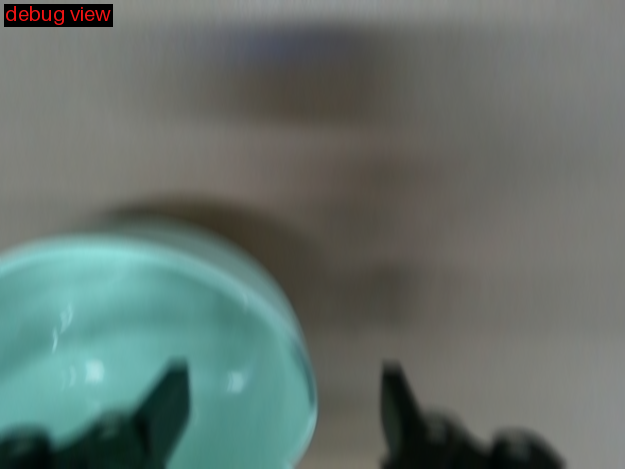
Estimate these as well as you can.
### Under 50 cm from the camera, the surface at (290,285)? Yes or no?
yes

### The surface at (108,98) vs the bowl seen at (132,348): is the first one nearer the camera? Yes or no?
yes

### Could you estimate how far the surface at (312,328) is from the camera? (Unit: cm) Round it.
20 cm

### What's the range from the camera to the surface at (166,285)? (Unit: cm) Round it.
18 cm

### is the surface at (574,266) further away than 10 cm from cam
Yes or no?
yes

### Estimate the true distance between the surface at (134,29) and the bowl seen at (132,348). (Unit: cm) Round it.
14 cm

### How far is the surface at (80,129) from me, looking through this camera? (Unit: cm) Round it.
16 cm

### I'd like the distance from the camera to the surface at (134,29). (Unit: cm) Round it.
15 cm

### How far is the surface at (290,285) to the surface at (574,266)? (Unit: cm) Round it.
13 cm

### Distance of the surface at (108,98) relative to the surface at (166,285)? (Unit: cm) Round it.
8 cm

